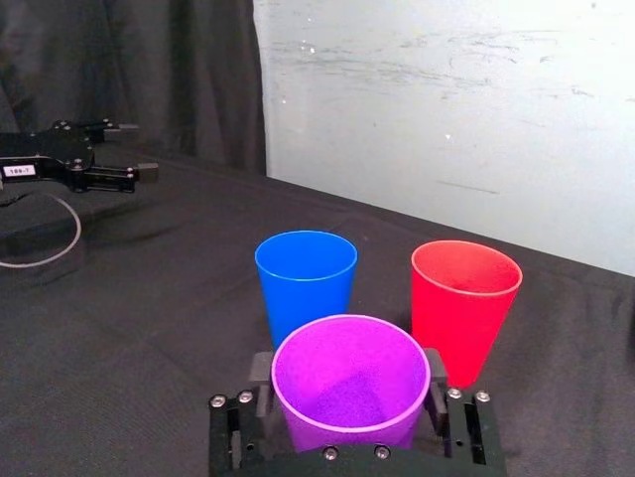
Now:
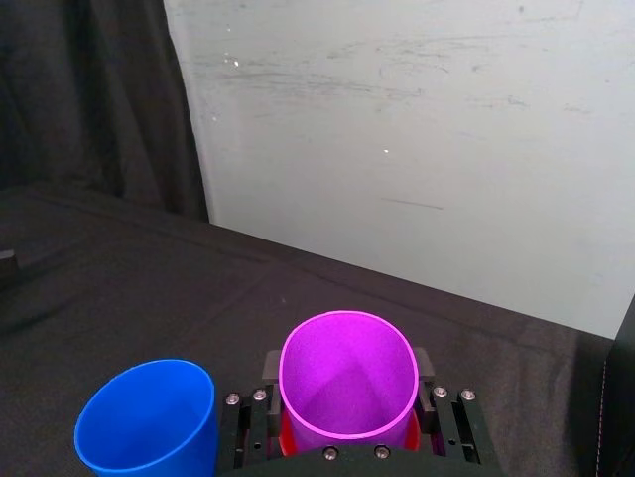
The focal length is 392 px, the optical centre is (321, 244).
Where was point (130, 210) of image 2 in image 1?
[213, 168]
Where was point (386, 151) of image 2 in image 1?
[448, 136]
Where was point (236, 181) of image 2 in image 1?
[297, 161]
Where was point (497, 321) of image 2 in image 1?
[561, 266]
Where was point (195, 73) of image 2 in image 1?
[272, 58]
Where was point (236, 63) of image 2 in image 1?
[312, 50]
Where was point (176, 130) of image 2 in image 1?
[248, 110]
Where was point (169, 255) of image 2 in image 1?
[256, 201]
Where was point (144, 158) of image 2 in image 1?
[217, 133]
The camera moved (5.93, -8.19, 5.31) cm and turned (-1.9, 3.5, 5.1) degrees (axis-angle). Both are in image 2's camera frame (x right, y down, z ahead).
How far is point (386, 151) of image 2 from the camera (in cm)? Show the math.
In image 1: (448, 136)
Lens distortion: small
With the camera's turn undone = (448, 136) rotated by (1.9, -3.5, -5.1) degrees = (413, 114)
Shift in y = 114 − 151 = -37 px
Pixels from centre = 114 − 244 = -130 px
Depth = (focal length × move down − pixels from centre × move ahead) / shift = (392 × (-8.19) − (-130) × 5.31) / (-37) = (-3210.48 − (-690.3)) / (-37) = -2520.18 / (-37) = 68.1 cm
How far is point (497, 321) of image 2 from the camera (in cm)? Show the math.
In image 1: (561, 266)
Lens distortion: small
With the camera's turn undone = (561, 266) rotated by (1.9, -3.5, -5.1) degrees = (530, 233)
Shift in y = 233 − 321 = -88 px
Pixels from centre = 233 − 244 = -11 px
Depth = (focal length × move down − pixels from centre × move ahead) / shift = (392 × (-8.19) − (-11) × 5.31) / (-88) = (-3210.48 − (-58.41)) / (-88) = -3152.07 / (-88) = 35.8 cm
